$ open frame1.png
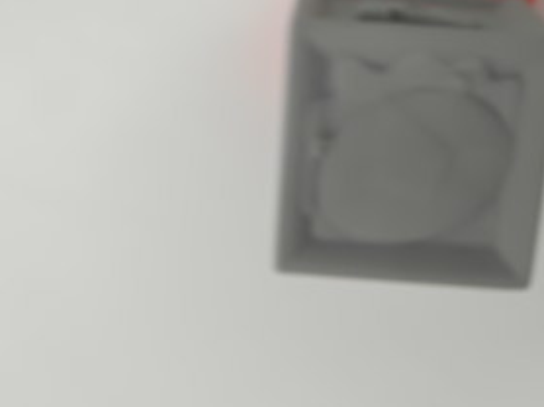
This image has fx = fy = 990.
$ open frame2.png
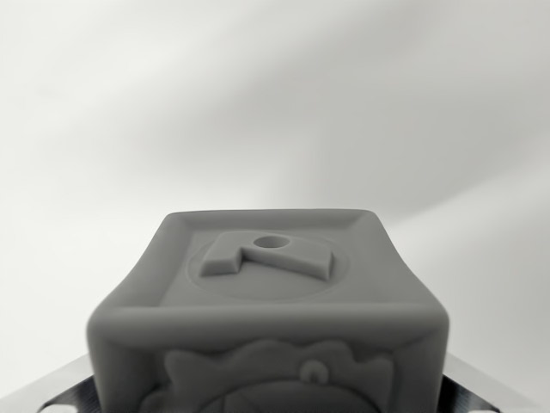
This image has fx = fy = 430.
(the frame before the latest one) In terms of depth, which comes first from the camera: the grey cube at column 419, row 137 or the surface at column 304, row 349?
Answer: the grey cube at column 419, row 137
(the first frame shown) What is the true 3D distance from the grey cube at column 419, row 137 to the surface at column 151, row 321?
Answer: ~163 mm
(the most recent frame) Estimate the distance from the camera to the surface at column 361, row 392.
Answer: ~75 mm
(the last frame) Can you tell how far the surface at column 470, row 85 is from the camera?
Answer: ~184 mm
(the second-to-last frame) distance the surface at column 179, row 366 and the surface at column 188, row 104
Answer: ~91 mm
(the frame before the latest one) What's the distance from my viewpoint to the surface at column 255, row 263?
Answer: ~323 mm
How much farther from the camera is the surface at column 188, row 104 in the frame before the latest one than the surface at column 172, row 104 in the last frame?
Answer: 118 mm
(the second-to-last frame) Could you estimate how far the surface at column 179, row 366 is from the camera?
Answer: ~339 mm
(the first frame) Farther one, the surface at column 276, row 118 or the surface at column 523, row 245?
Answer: the surface at column 276, row 118
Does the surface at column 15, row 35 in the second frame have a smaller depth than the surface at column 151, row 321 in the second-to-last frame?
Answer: yep
